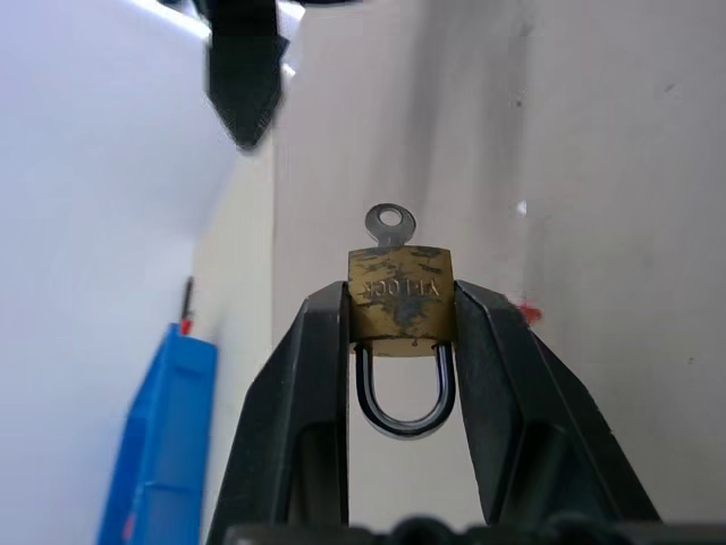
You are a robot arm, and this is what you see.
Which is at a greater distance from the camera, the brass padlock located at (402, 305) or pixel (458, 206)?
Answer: pixel (458, 206)
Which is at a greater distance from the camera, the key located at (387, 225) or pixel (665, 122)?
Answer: pixel (665, 122)
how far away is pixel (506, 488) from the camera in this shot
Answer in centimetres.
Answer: 6.5 cm
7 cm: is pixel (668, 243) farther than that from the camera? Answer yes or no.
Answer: yes
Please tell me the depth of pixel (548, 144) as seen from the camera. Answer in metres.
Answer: 0.174 m
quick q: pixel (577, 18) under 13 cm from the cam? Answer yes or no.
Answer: no
